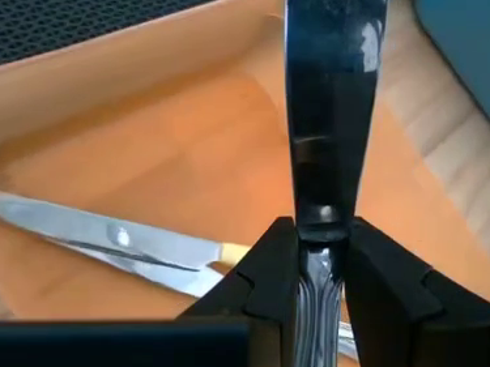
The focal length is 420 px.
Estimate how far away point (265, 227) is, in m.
0.240
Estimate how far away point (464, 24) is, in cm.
34.5
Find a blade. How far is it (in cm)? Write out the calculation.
Pixel: (99, 233)
Opposite edges: (93, 249), (101, 216)
Span in the image = √((101 - 93)² + (249 - 216)²) = 34 px
Physical span ≈ 1.5 cm
Distance = focal length × physical span / span in the image = 420 × 1.5 / 34 = 18.5 cm
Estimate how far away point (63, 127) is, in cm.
19.7
